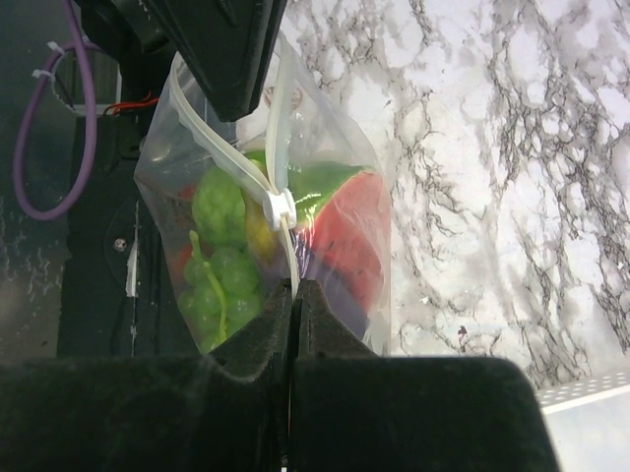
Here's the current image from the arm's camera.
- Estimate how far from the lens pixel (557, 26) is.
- 19.2 inches
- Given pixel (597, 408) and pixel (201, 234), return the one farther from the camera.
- pixel (597, 408)
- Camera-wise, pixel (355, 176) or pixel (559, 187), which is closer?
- pixel (355, 176)
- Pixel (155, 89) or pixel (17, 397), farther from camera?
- pixel (155, 89)
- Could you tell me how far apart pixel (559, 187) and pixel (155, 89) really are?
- 17.5 inches
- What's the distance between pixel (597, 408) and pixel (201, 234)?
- 15.6 inches
